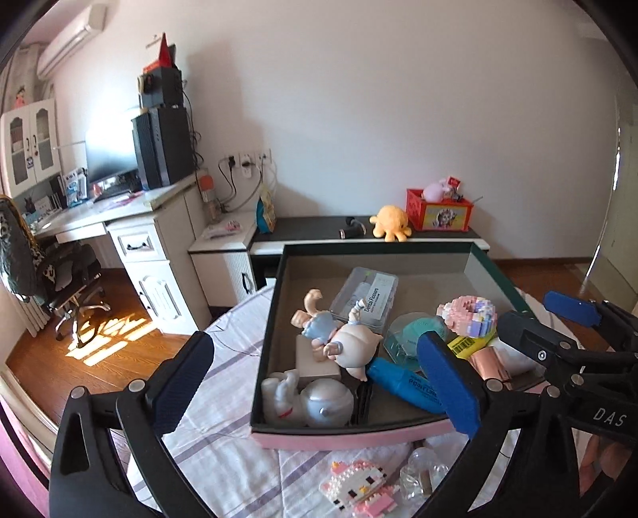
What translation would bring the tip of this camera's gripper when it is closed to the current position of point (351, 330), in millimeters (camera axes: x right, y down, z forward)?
(31, 21, 66)

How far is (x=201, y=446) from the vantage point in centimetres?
14.7

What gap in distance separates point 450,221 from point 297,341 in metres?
1.182

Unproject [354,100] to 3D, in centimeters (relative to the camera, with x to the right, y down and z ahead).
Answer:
(20.2, -79.8, 101.2)

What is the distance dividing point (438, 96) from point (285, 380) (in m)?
1.427

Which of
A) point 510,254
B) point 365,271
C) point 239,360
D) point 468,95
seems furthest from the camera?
point 510,254

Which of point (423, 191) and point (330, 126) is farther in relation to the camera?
point (423, 191)

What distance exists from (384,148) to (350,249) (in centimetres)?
104.8

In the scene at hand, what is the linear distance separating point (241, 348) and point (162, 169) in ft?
3.246

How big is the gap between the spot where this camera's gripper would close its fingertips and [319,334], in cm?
7.3

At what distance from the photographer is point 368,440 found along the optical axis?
0.447 ft

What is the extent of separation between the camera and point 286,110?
104.4 cm

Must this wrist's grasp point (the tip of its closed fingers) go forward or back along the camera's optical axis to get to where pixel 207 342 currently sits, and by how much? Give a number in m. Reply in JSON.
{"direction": "back", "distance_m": 0.032}

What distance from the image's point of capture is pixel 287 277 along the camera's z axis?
0.307 m

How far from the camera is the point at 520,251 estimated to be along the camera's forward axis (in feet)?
4.676

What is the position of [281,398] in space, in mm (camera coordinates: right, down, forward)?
(-22, 95, 152)

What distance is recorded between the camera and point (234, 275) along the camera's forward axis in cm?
108.9

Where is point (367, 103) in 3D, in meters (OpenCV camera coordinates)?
(0.271, -0.790, 1.017)

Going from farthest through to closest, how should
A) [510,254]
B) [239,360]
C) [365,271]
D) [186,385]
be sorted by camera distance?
[510,254]
[365,271]
[239,360]
[186,385]

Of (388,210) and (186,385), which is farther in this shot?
(388,210)

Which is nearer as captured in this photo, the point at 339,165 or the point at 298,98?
the point at 298,98

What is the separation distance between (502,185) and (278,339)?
1.681m

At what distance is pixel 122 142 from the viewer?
92.0 cm

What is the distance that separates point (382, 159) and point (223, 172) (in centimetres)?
84.0

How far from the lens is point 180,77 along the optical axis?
2.677ft

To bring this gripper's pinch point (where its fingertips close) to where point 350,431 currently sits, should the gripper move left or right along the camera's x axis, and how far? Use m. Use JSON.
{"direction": "right", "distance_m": 0.024}

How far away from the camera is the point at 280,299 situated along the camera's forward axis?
0.258 metres
